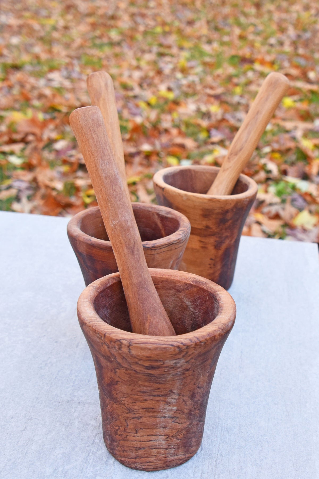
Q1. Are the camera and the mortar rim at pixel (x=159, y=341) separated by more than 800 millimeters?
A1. No.

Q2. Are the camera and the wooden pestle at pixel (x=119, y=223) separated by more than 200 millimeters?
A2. Yes.

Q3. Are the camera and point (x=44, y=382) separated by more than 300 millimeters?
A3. Yes.

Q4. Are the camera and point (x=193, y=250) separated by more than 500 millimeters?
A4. Yes.

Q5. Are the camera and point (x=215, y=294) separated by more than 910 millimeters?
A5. No.

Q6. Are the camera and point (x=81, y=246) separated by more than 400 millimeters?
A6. Yes.

